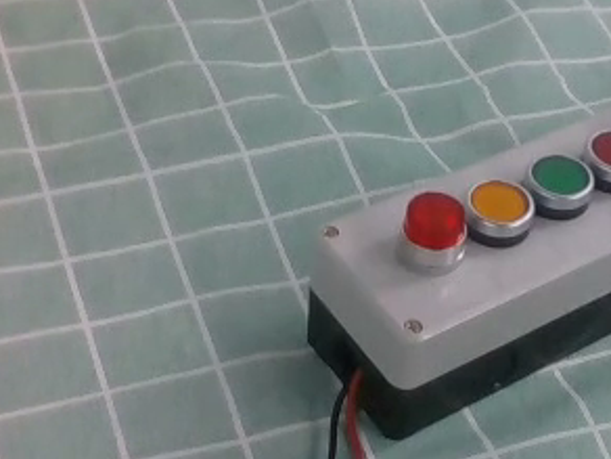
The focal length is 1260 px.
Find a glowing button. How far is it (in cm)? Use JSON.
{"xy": [496, 202], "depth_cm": 51.2}
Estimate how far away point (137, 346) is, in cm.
54.6
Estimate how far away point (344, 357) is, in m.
0.53
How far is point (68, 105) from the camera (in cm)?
64.1
